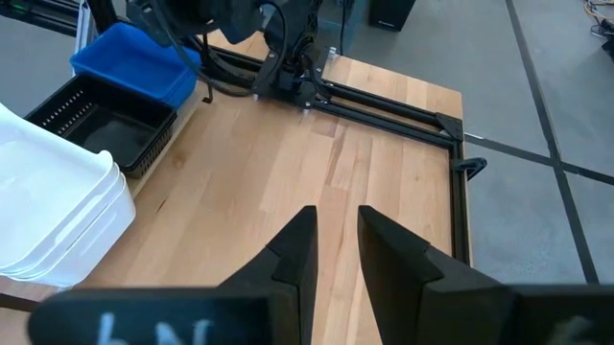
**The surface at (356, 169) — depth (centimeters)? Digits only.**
57.8

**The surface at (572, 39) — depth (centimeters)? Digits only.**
284.1

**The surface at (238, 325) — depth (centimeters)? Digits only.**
3.5

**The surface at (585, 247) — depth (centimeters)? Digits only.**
162.3

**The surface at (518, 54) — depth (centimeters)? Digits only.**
254.6

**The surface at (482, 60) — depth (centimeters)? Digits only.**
238.9

